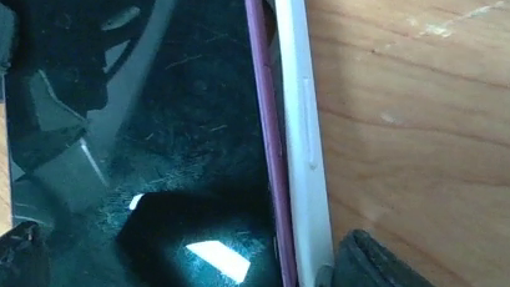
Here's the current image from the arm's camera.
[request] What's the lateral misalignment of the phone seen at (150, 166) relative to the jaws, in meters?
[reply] left: 0.010 m
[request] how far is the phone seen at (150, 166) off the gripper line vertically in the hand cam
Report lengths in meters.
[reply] up: 0.007 m
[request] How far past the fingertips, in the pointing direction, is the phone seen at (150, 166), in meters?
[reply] approx. 0.016 m
